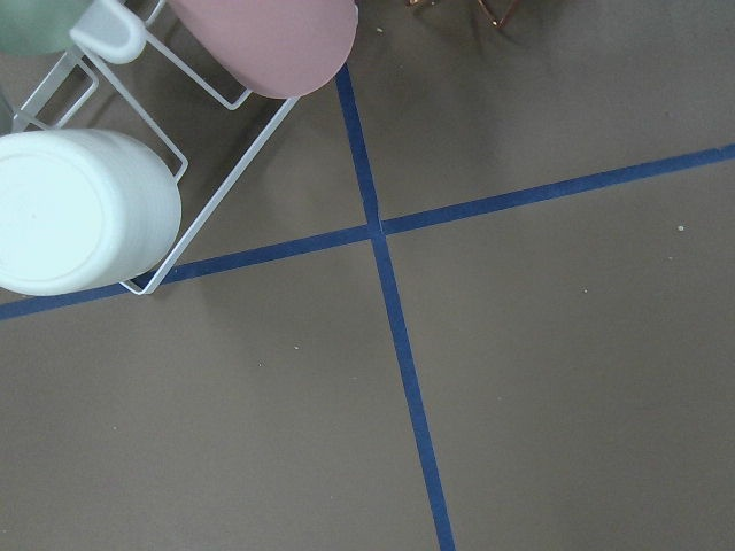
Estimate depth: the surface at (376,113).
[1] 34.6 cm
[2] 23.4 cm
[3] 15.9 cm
[1] 34.6 cm
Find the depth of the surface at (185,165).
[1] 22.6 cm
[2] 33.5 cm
[2] 33.5 cm
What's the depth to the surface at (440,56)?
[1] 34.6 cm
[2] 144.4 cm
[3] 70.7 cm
[1] 34.6 cm
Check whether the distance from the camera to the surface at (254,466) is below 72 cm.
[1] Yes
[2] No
[1] Yes
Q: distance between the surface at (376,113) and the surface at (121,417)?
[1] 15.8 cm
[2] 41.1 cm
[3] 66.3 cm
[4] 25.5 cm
[4] 25.5 cm
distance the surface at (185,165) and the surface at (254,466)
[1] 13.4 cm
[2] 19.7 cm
[2] 19.7 cm
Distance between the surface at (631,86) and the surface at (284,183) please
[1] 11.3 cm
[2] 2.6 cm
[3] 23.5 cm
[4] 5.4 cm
[3] 23.5 cm
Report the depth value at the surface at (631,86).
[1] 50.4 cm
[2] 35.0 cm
[2] 35.0 cm
